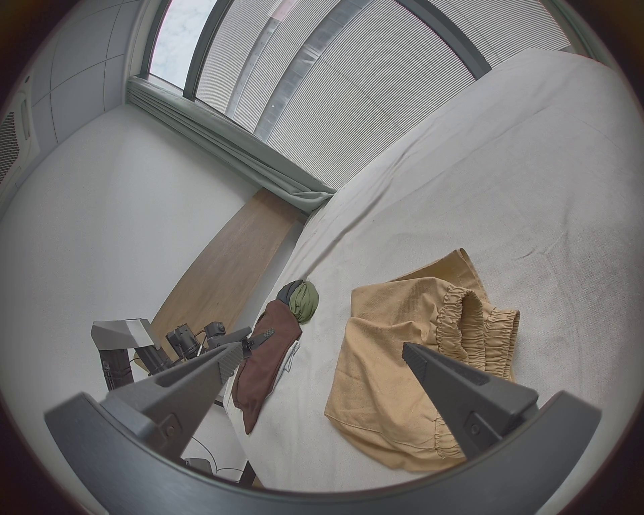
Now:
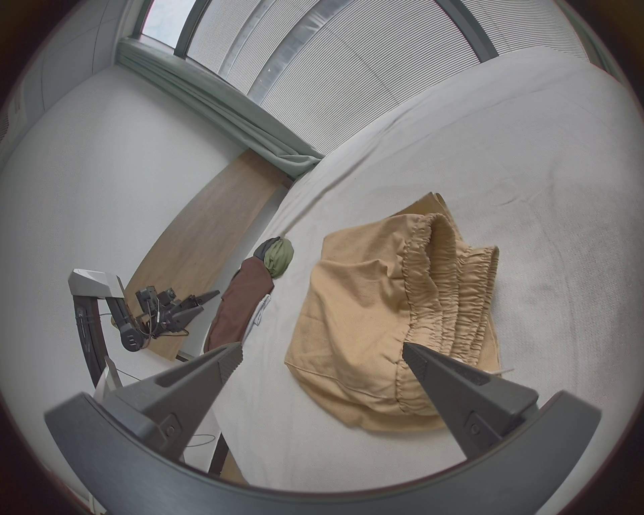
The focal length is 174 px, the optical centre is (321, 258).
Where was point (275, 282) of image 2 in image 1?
[302, 327]
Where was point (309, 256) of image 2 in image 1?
[336, 304]
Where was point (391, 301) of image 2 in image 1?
hidden
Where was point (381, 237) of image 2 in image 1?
[411, 298]
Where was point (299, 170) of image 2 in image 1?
[312, 206]
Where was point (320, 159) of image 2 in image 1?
[332, 194]
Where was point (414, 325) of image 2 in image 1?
hidden
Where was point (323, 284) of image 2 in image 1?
[359, 343]
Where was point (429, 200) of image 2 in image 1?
[454, 258]
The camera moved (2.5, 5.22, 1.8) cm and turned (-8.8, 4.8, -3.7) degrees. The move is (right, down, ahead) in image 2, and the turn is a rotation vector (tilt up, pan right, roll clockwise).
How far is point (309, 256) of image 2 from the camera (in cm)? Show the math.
In image 1: (336, 304)
Lens distortion: small
Without the rotation = (336, 304) rotated by (8.8, -4.8, 3.7) degrees = (319, 277)
Shift in y = 277 − 256 = 21 px
Pixels from centre = 277 − 258 = 19 px
Depth = (focal length × move down − pixels from centre × move ahead) / shift = (174 × 5.22 − 19 × 1.8) / 21 = (908.28 − 34.2) / 21 = 874.08 / 21 = 41.6 cm
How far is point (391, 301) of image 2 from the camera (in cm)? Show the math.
In image 1: hidden, so can't triangulate
Depth by eye ≈ 16.0 cm
